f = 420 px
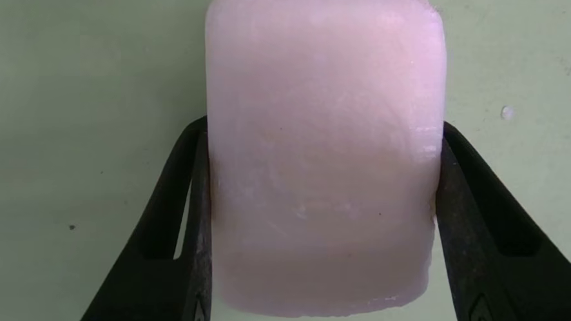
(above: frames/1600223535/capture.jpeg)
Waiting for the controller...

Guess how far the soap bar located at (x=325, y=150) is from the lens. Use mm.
approx. 98 millimeters
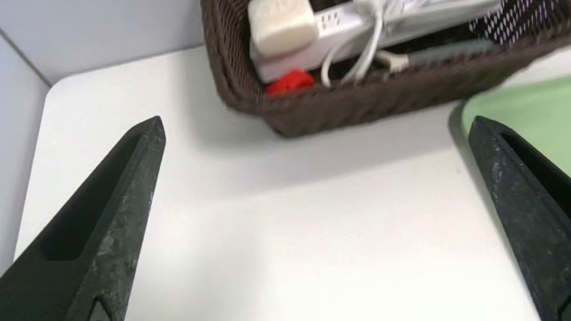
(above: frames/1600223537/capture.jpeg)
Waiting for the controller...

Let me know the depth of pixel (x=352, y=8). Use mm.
approx. 399 millimeters
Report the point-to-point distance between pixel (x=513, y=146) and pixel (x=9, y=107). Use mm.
approx. 475 millimeters
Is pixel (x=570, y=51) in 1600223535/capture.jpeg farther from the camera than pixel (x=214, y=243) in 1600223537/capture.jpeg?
no
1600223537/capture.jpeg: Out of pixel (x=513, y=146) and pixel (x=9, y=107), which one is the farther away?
pixel (x=9, y=107)
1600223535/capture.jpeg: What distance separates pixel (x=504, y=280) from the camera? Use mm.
approx. 72 millimeters
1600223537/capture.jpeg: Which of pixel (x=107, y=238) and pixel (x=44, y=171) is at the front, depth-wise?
pixel (x=107, y=238)
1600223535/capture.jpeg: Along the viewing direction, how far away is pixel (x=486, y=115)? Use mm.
approx. 143 millimeters
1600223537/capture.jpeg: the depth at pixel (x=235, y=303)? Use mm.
approx. 336 millimeters
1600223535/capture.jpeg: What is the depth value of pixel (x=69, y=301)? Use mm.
approx. 137 millimeters
